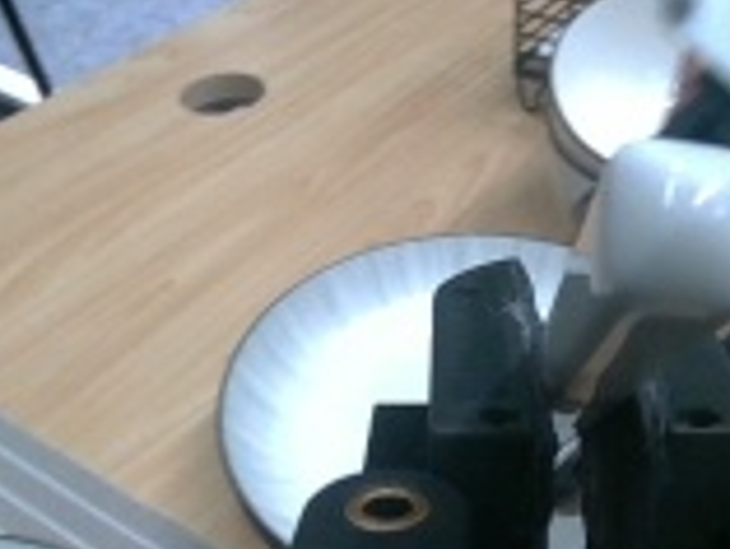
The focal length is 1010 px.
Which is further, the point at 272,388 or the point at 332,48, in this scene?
the point at 332,48

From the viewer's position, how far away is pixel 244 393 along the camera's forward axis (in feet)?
1.173

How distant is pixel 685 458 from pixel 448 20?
617 millimetres

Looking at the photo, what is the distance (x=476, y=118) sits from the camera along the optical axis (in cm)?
56.7

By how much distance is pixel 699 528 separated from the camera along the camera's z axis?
7.5 centimetres

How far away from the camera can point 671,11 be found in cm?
19.2

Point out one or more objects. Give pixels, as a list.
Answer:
- white spoon (667, 234)

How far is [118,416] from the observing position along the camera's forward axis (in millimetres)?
408

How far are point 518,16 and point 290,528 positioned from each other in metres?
0.329

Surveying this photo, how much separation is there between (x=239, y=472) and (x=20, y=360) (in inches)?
6.17

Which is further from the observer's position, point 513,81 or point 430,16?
point 430,16

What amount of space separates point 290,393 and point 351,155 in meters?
0.202

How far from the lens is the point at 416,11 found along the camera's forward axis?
678 mm

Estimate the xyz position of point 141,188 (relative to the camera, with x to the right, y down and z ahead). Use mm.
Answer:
(-113, -44, 535)

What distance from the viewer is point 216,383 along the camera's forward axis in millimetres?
418

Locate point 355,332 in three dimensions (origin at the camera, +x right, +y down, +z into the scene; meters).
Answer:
(-0.003, 0.023, 0.402)

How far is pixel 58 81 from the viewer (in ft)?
6.536

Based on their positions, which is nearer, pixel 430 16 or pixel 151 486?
pixel 151 486
